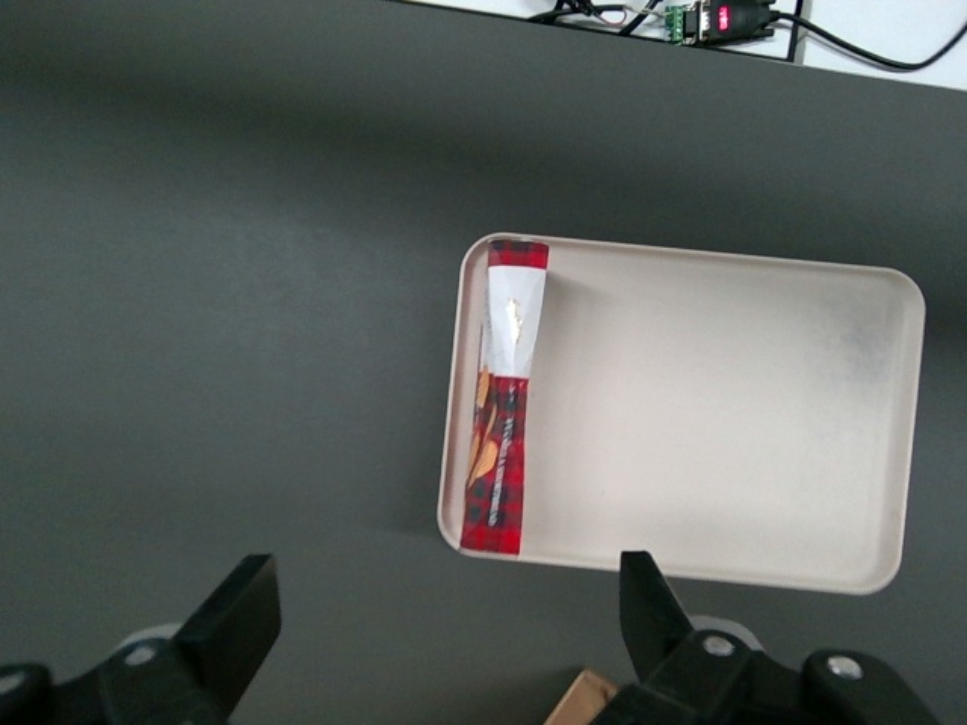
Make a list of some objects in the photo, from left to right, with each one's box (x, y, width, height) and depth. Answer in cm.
1. beige rectangular tray: [438, 234, 487, 360], 48.4 cm
2. red plaid snack packet: [461, 240, 87, 314], 38.4 cm
3. green circuit board connector: [665, 6, 21, 39], 49.6 cm

